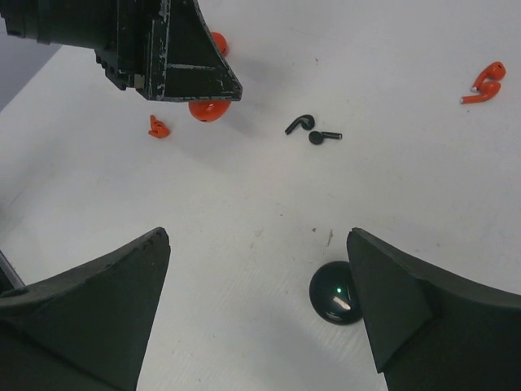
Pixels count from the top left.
<question>How far should the hand move laterally to line up with the round black disc at pixel x=337, y=292? Tell me briefly.</question>
<answer>My estimate is 5.9cm to the right.</answer>
<question>Checking: how far is the round black disc at pixel x=337, y=292 from my camera right now? Tell me briefly.</question>
<answer>24.1cm from the camera.</answer>
